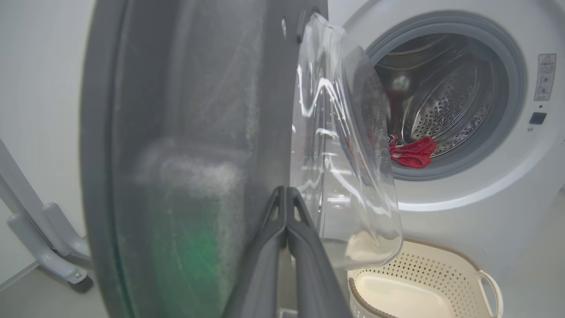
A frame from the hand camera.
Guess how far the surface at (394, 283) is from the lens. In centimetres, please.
55.2 centimetres.
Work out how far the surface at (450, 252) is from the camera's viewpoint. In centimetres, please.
48.4 centimetres.
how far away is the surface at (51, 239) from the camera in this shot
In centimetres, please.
61.4 centimetres.
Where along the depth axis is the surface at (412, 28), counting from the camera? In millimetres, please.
364 millimetres.
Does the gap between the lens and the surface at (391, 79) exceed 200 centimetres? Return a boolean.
False
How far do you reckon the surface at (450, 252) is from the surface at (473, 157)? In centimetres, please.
23.0 centimetres.
